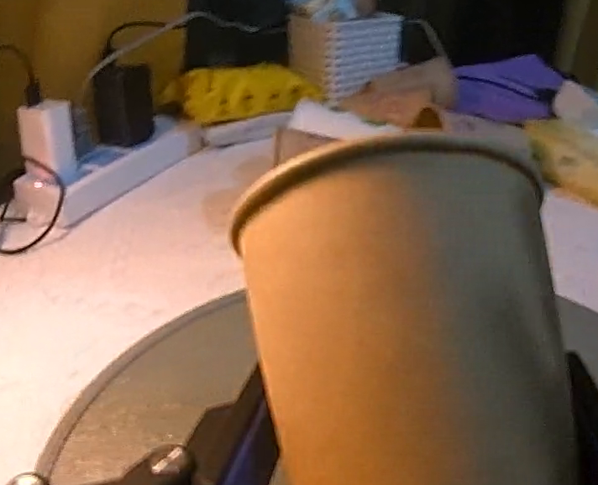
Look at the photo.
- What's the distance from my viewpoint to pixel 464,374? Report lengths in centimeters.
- About 7.1 cm
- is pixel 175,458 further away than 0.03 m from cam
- Yes
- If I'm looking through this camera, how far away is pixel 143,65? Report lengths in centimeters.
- About 41.9 cm
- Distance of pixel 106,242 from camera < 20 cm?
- No
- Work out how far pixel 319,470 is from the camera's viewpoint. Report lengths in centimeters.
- About 7.7 cm
